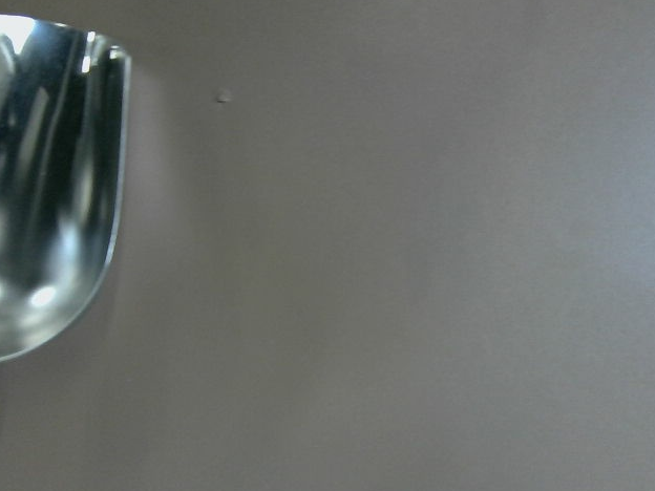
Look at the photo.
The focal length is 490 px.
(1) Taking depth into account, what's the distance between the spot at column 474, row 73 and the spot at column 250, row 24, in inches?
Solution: 4.4 in
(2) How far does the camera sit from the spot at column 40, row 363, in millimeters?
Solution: 233 mm
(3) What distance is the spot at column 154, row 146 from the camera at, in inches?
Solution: 9.1 in
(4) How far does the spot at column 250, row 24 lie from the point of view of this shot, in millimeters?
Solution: 229 mm
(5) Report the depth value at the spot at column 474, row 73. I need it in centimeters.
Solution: 23.8 cm
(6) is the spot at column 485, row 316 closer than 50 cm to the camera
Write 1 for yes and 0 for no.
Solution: 1
